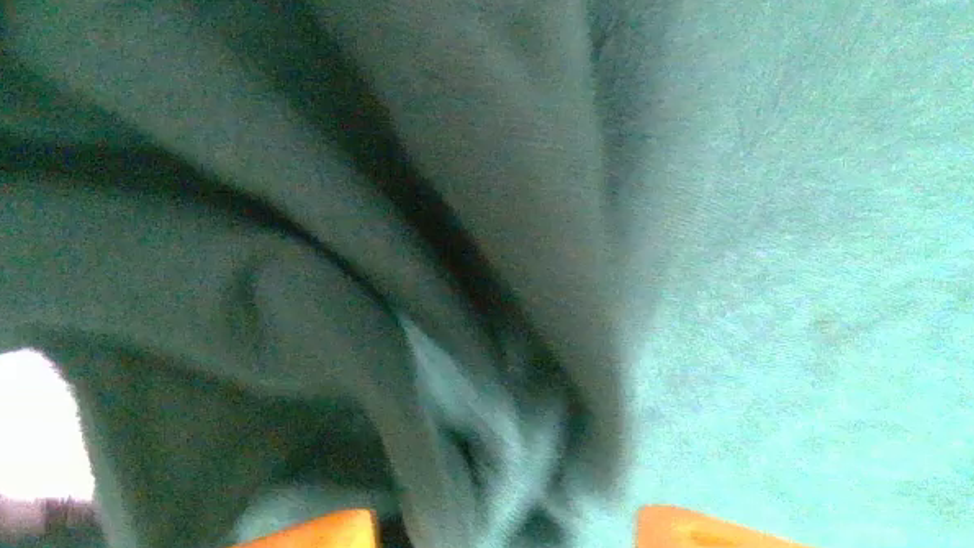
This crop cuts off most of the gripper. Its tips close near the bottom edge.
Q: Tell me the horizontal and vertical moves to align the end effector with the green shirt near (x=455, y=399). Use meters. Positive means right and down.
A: -0.009, -0.006
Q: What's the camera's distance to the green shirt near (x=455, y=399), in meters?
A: 0.115
